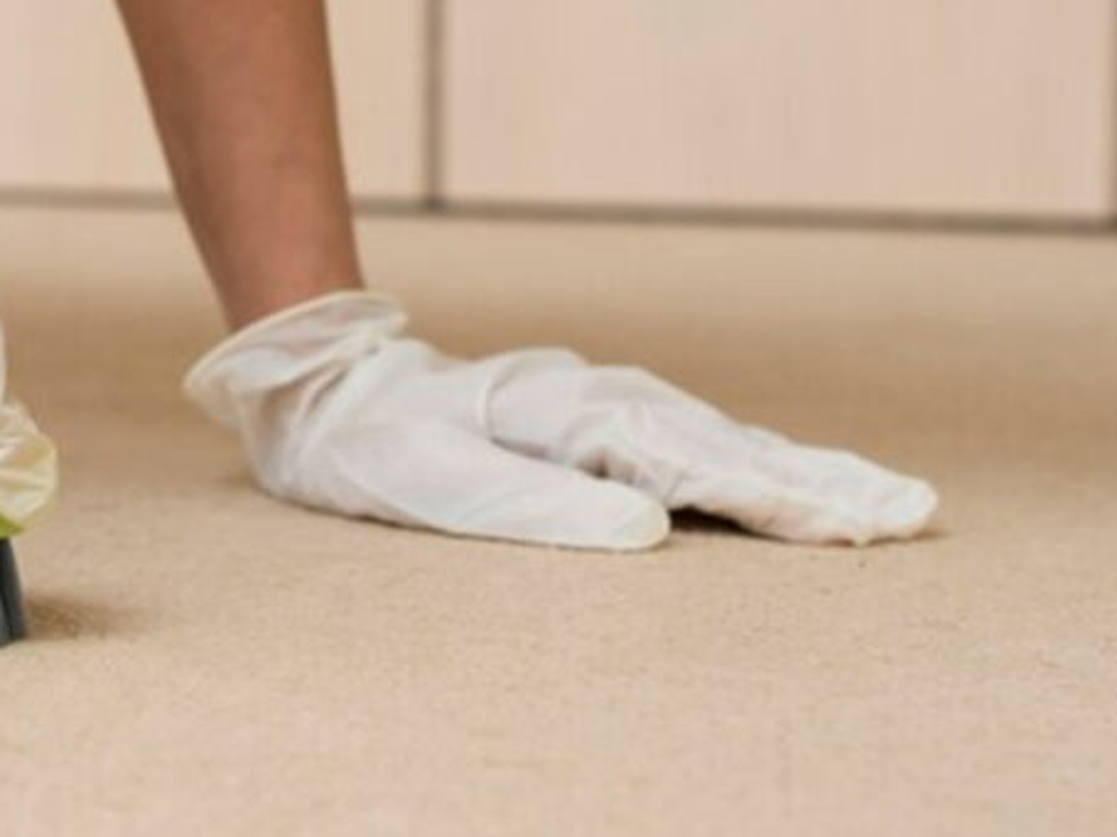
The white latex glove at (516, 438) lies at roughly 1.38 m from the camera.
